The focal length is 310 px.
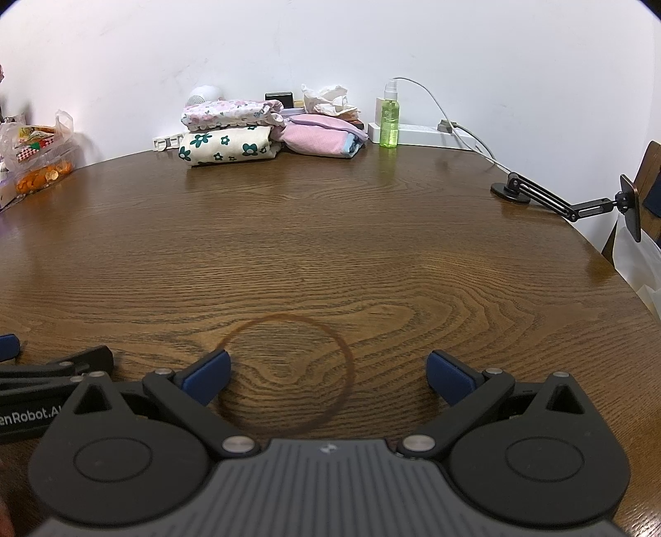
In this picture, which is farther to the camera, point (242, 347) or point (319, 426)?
point (242, 347)

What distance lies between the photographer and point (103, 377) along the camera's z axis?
68mm

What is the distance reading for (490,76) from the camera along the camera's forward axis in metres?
0.51

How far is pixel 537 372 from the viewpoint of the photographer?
15.2 cm

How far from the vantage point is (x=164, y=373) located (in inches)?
3.34

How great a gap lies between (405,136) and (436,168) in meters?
0.14

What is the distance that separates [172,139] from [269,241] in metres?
0.52

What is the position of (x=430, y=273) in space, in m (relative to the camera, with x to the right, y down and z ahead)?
(0.074, -0.007, 0.226)

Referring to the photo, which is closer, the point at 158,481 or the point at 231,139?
the point at 158,481

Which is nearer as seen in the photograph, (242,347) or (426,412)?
(426,412)

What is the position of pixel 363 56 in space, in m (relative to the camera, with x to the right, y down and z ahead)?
(0.063, -0.459, 0.506)

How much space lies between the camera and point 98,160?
608 mm

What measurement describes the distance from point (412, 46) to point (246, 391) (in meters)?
0.67

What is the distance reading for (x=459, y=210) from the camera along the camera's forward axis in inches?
12.39

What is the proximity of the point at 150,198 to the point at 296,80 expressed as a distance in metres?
0.39

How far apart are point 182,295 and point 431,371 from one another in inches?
6.71

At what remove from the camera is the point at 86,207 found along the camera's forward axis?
1.161 feet

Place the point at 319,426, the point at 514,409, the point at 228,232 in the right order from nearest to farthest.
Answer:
1. the point at 514,409
2. the point at 319,426
3. the point at 228,232

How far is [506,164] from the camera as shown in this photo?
2.066 ft

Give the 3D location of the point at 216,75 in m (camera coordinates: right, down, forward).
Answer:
(-0.247, -0.443, 0.523)

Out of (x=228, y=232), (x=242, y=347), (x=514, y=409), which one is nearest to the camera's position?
(x=514, y=409)

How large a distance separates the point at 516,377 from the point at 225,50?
0.72m

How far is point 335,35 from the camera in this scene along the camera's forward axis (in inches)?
18.79
